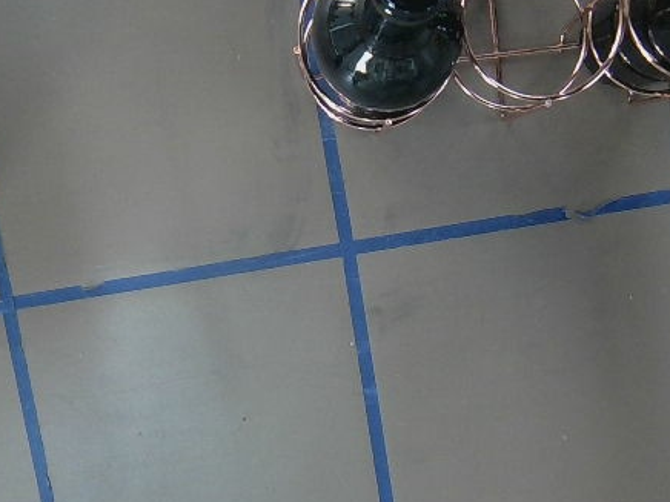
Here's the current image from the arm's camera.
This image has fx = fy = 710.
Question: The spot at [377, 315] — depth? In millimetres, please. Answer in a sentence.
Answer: Along the camera's viewing axis, the spot at [377, 315] is 501 millimetres out.

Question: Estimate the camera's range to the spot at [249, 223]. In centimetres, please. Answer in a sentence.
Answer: The distance between the lens and the spot at [249, 223] is 49.6 centimetres.

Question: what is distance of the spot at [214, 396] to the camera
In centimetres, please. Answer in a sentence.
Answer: The distance from the camera to the spot at [214, 396] is 50.7 centimetres.

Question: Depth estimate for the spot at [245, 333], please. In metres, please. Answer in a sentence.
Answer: Along the camera's viewing axis, the spot at [245, 333] is 0.503 metres out.

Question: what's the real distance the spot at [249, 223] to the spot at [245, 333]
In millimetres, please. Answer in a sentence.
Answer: The spot at [249, 223] and the spot at [245, 333] sit about 79 millimetres from each other.

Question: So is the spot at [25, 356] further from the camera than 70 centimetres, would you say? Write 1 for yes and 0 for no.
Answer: 0

